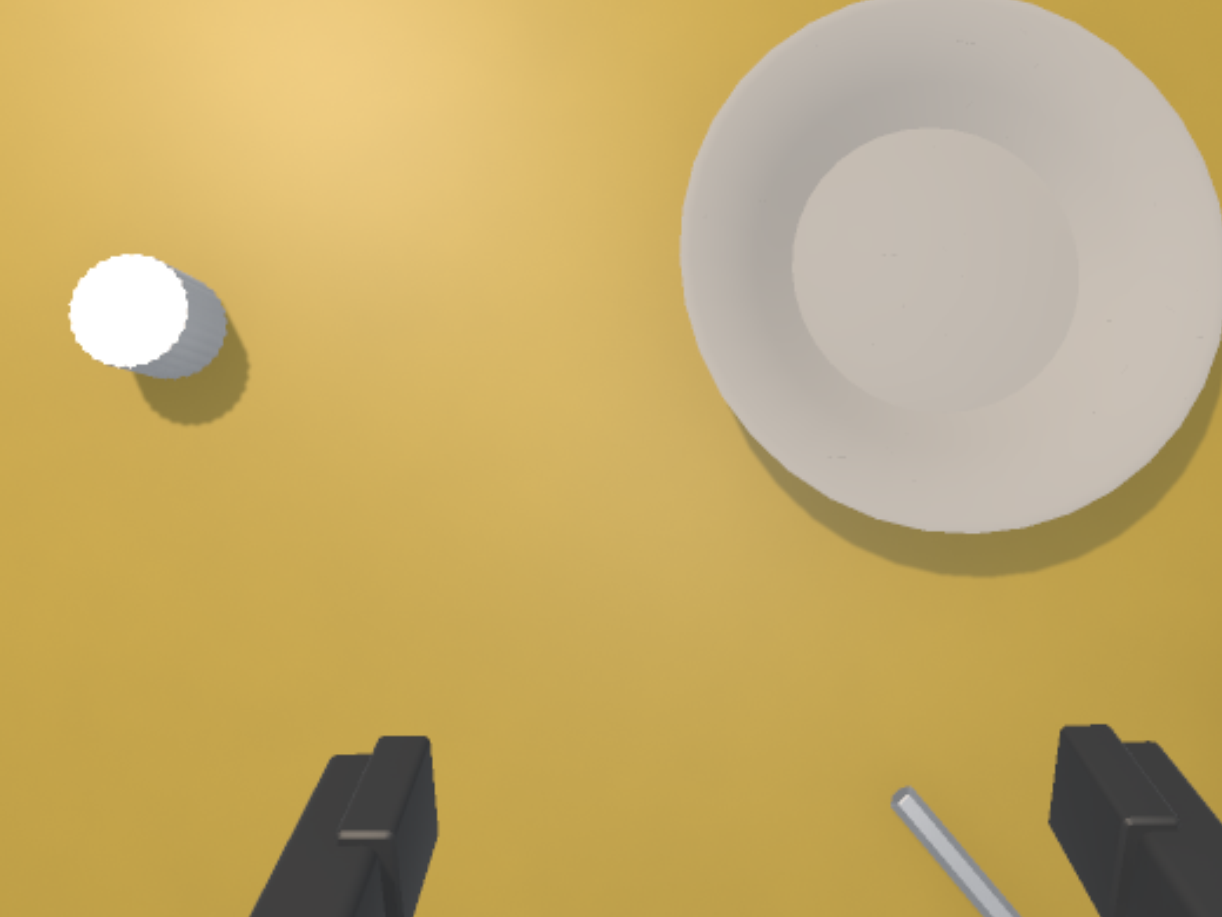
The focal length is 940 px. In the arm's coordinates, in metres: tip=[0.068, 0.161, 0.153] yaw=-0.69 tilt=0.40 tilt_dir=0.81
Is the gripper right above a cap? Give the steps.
Cap: pixel (146, 318)
Spot straight below the gripper: (686, 635)
Error right in the picture ≈ -0.136 m
Error up in the picture ≈ 0.083 m
Picture right, in the arm's axes = (cos(yaw), sin(yaw)) = (cos(-0.69), sin(-0.69)) = (0.771, -0.637)
Picture up, in the arm's axes = (-sin(yaw), cos(yaw)) = (0.637, 0.771)
Move = error right × picture right + error up × picture up = -0.136 × (0.771, -0.637) + 0.083 × (0.637, 0.771) = (-0.052, 0.151) m
New position = tip + move = (0.068, 0.161) + (-0.052, 0.151) = (0.016, 0.312) m
Length of the move = √((-0.052)² + 0.151²) = 0.160 m
Lined up (within 0.02 m)? 0.160 ≥ 0.02, so no
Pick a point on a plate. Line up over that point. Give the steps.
Plate: pixel (955, 262)
Spot straight below the gripper: (686, 635)
Error right in the picture ≈ 0.077 m
Error up in the picture ≈ 0.103 m
Picture right, in the arm's axes = (cos(yaw), sin(yaw)) = (cos(-0.69), sin(-0.69)) = (0.771, -0.637)
Picture up, in the arm's axes = (-sin(yaw), cos(yaw)) = (0.637, 0.771)
Move = error right × picture right + error up × picture up = 0.077 × (0.771, -0.637) + 0.103 × (0.637, 0.771) = (0.125, 0.030) m
New position = tip + move = (0.068, 0.161) + (0.125, 0.030) = (0.193, 0.191) m
Length of the move = √(0.125² + 0.030²) = 0.129 m
Already lined up (within 0.02 m)? 0.129 ≥ 0.02, so no
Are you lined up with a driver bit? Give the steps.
Driver bit: pixel (967, 875)
Spot straight below the gripper: (686, 635)
Error right in the picture ≈ 0.072 m
Error up in the picture ≈ -0.062 m
Picture right, in the arm's axes = (cos(yaw), sin(yaw)) = (cos(-0.69), sin(-0.69)) = (0.771, -0.637)
Picture up, in the arm's axes = (-sin(yaw), cos(yaw)) = (0.637, 0.771)
Move = error right × picture right + error up × picture up = 0.072 × (0.771, -0.637) + (-0.062) × (0.637, 0.771) = (0.016, -0.094) m
New position = tip + move = (0.068, 0.161) + (0.016, -0.094) = (0.084, 0.067) m
Length of the move = √(0.016² + (-0.094)²) = 0.095 m
Lined up (within 0.02 m)? 0.095 ≥ 0.02, so no
